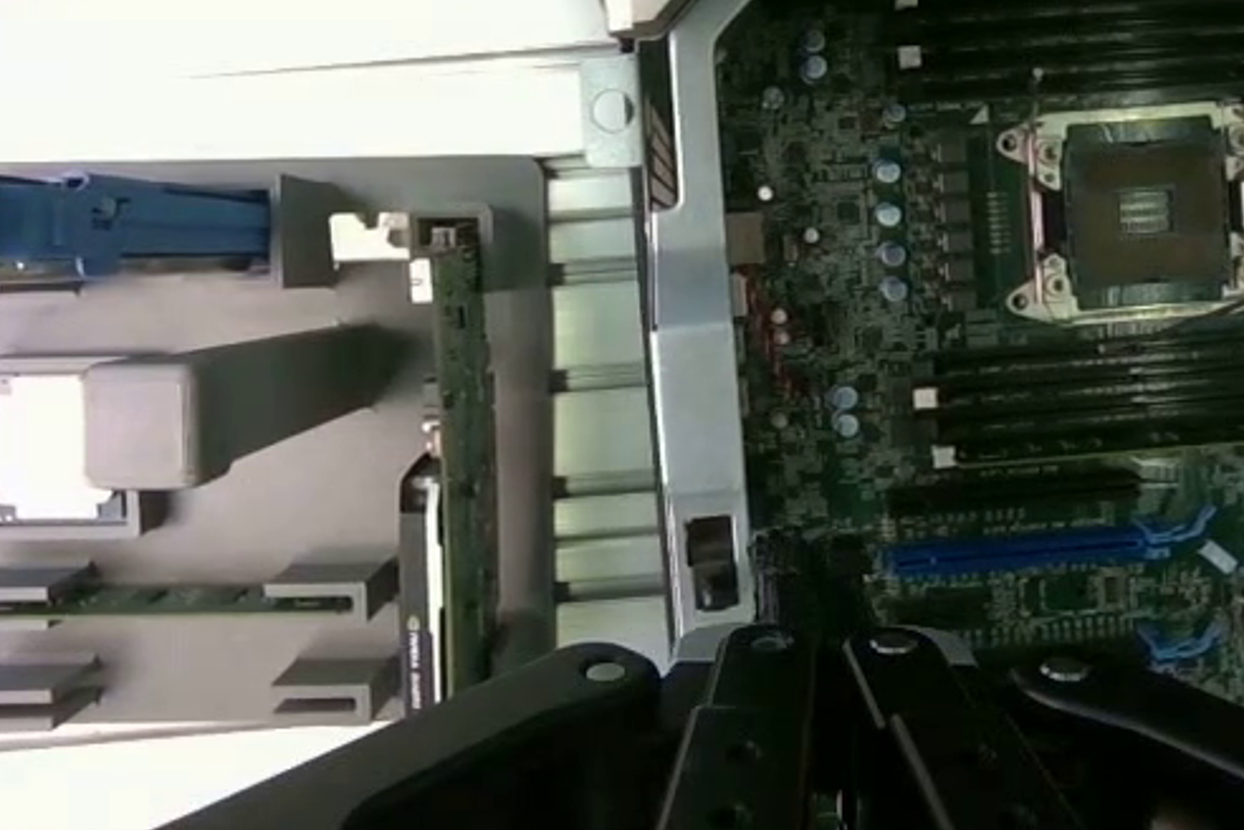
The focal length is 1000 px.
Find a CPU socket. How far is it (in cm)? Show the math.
Position in the image: (1136, 193)
Edge pixels: (1126, 110), (1139, 314)
Span in the image = √((1139 - 1126)² + (314 - 110)²) = 204 px
True span ≈ 7.2 cm
Depth = focal length × true span / span in the image = 1000 × 7.2 / 204 = 35.3 cm
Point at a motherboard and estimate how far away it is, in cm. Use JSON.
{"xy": [1128, 261], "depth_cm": 35.1}
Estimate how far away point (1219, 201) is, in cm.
35.1
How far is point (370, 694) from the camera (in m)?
0.345
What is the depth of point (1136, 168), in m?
0.350
